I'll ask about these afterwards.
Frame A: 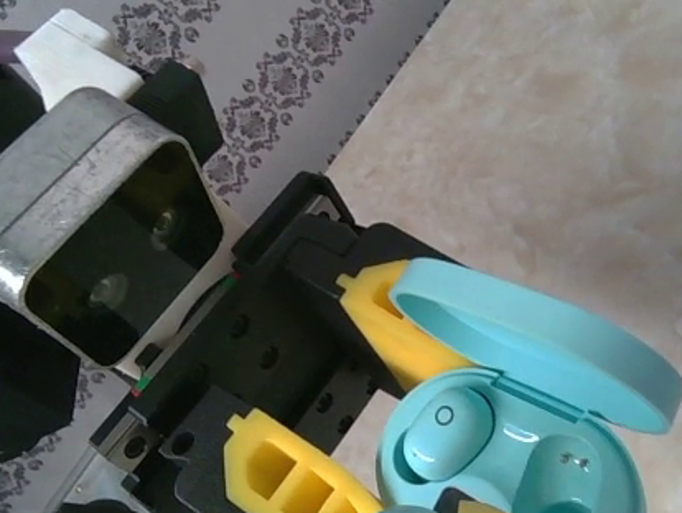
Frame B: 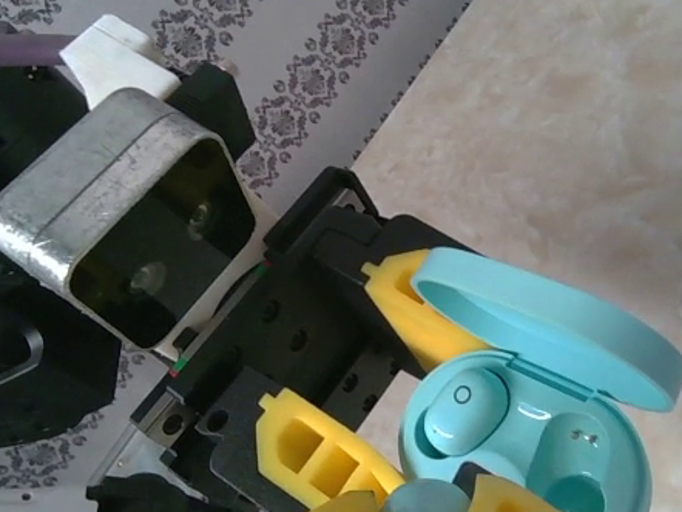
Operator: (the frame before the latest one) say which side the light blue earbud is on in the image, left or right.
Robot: Right.
